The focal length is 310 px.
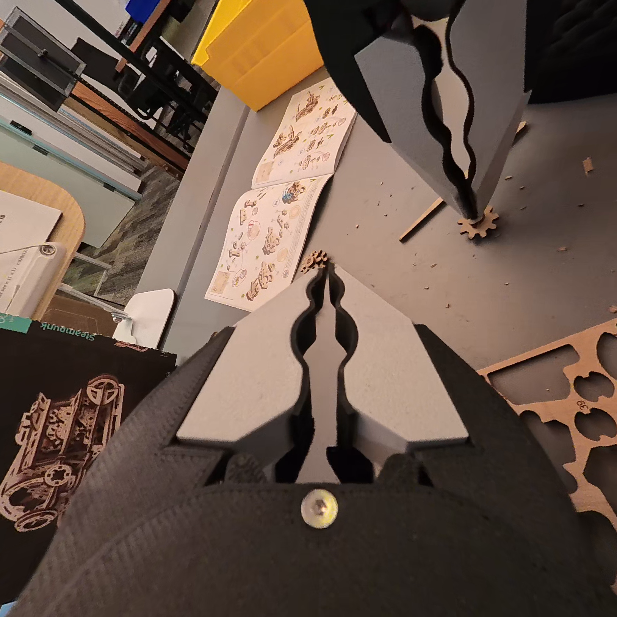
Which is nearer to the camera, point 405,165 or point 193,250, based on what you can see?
point 405,165

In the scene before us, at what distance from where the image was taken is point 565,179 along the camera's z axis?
15.5 centimetres

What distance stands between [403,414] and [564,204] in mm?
164

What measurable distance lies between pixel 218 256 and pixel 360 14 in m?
0.311

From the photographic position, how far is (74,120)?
3.468 m

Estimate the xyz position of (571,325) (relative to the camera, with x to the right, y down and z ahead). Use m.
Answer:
(0.124, 0.008, 0.135)

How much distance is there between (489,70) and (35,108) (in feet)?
15.235

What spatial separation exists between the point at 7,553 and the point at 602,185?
0.459m

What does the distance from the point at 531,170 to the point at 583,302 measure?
87 millimetres

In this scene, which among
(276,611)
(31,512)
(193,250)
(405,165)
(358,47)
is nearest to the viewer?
(276,611)

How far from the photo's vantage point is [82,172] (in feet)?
11.393

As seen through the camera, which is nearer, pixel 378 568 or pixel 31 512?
pixel 378 568

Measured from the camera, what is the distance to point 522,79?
10.9cm

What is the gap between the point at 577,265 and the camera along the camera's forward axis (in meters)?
0.140

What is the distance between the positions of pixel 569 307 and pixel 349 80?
148 mm

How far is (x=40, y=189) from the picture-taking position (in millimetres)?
337

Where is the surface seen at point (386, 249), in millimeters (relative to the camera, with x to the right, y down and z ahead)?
(59, -44, 221)

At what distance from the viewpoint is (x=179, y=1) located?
1783 mm

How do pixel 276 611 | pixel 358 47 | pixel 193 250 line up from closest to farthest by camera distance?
pixel 276 611 < pixel 358 47 < pixel 193 250

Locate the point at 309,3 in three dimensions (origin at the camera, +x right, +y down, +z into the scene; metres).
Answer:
(0.001, -0.124, 0.118)

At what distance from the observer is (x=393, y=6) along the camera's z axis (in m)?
0.111

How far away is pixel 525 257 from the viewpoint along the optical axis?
156 millimetres

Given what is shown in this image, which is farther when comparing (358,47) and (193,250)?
(193,250)
